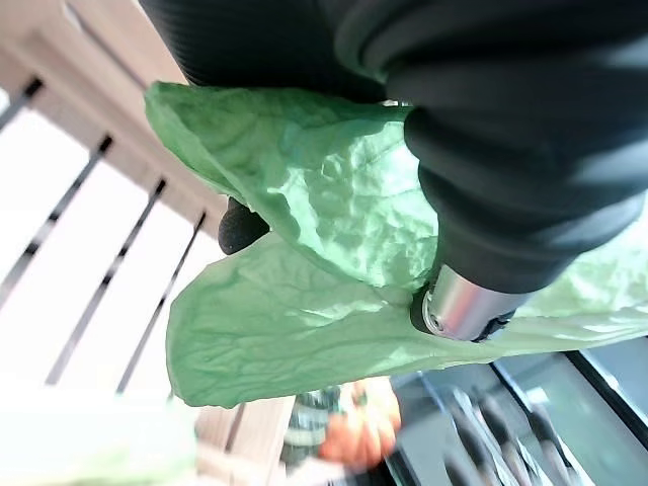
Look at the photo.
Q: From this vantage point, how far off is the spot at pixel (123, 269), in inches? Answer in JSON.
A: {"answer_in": 14.7}
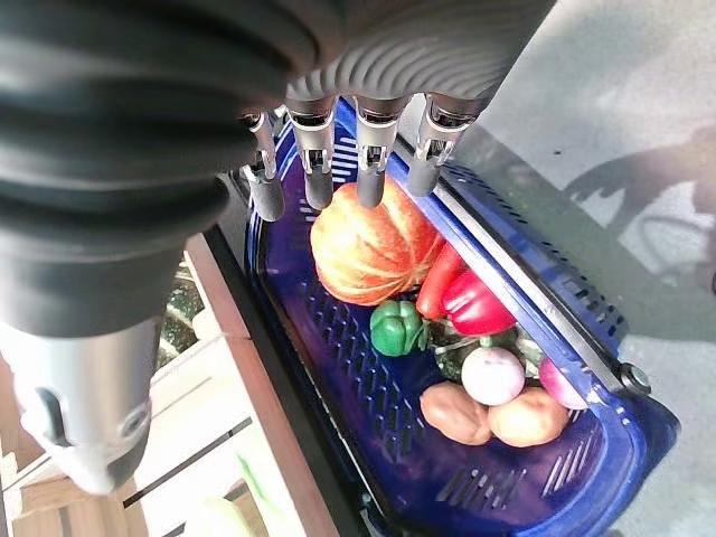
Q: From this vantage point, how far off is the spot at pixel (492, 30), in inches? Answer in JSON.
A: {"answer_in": 2.8}
